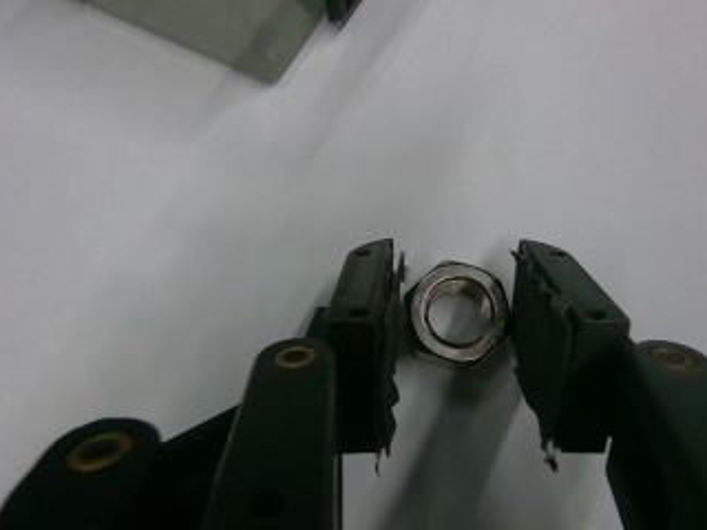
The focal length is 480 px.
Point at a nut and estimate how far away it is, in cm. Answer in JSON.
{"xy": [454, 279], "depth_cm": 9.4}
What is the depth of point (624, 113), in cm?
12.8
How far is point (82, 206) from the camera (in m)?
0.119
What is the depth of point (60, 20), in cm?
13.5
